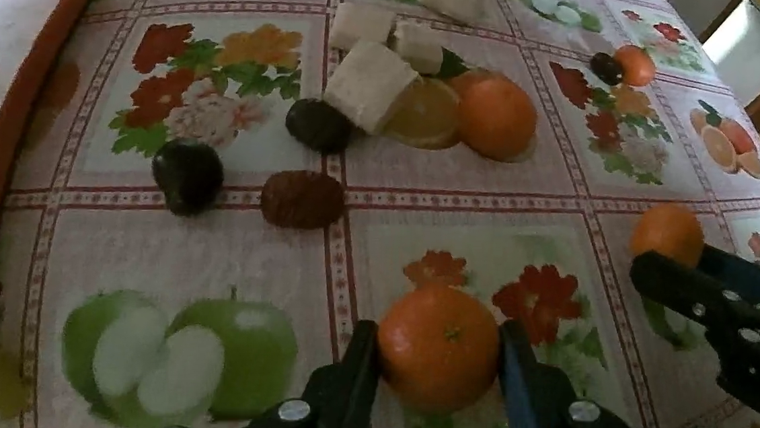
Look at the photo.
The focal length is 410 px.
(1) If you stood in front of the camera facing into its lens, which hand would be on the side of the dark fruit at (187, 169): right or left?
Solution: right
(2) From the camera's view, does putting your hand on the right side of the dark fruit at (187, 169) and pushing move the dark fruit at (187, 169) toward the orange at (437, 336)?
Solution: no
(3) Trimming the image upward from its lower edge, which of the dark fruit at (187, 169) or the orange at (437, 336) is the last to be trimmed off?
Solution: the dark fruit
